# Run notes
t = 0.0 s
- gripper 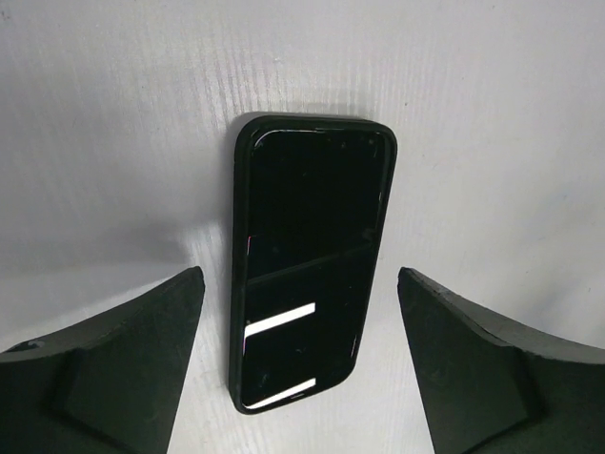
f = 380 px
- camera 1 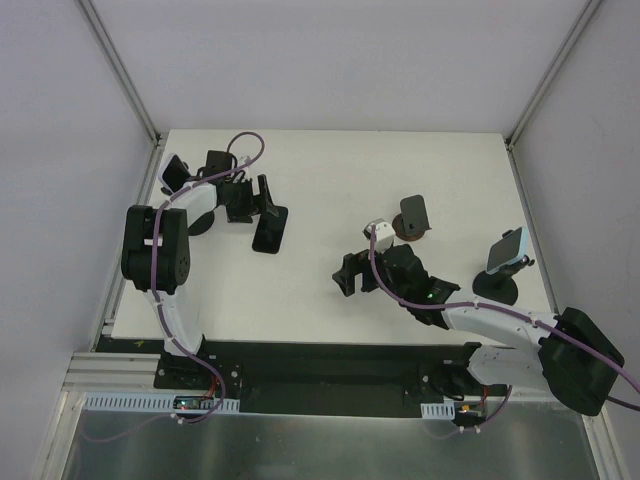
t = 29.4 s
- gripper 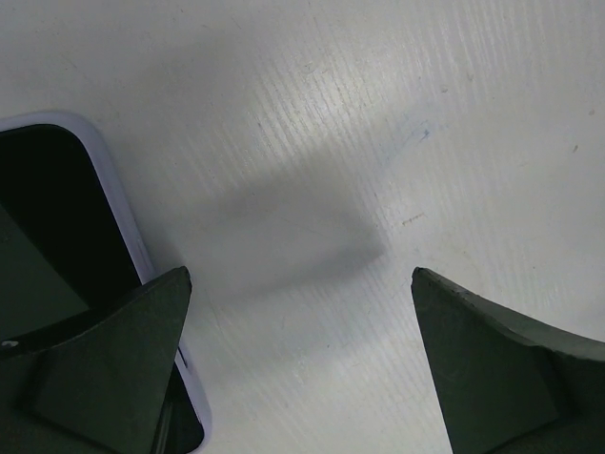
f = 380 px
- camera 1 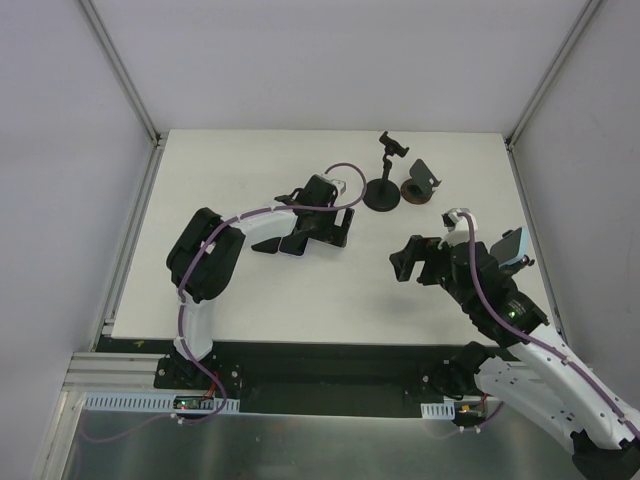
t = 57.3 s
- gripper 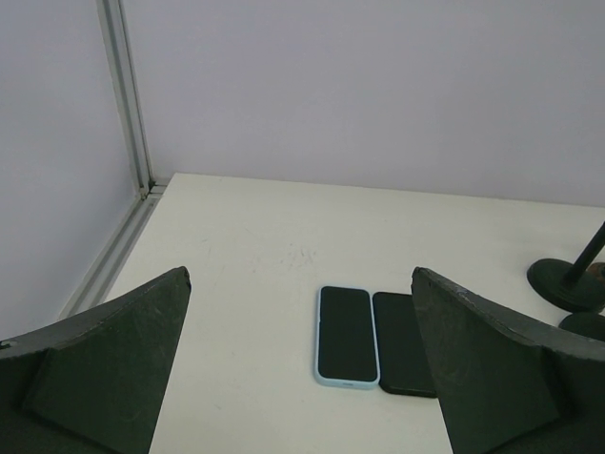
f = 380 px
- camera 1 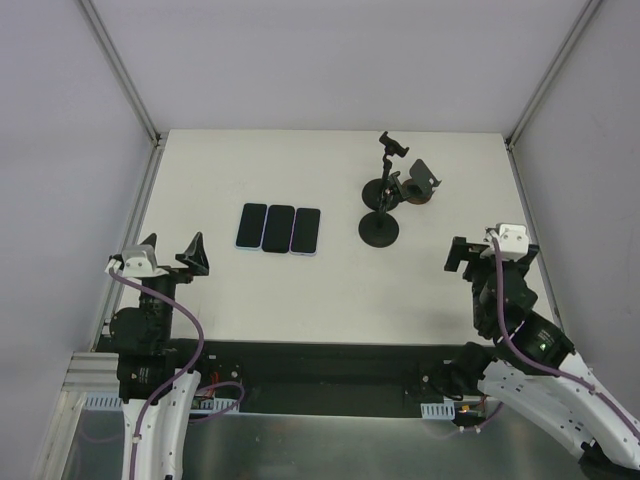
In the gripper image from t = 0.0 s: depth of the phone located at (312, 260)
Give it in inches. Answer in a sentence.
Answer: Relative to the camera, the phone located at (312, 260) sits at a depth of 7 inches.
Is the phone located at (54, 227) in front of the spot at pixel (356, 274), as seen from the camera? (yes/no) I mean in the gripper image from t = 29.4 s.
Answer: Yes
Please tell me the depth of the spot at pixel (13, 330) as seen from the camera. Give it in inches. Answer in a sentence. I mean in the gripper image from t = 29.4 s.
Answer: In camera coordinates, the spot at pixel (13, 330) has a depth of 5 inches.
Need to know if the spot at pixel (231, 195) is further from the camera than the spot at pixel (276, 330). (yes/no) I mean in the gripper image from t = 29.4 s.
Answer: No
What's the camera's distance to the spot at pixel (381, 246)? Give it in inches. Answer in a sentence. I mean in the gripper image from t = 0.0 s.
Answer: The camera depth at the spot at pixel (381, 246) is 8 inches.
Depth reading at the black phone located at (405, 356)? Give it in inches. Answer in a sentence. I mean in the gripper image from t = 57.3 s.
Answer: The image puts the black phone located at (405, 356) at a depth of 18 inches.
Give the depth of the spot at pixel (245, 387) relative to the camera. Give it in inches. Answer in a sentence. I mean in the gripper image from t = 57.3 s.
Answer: The z-distance from the camera to the spot at pixel (245, 387) is 16 inches.
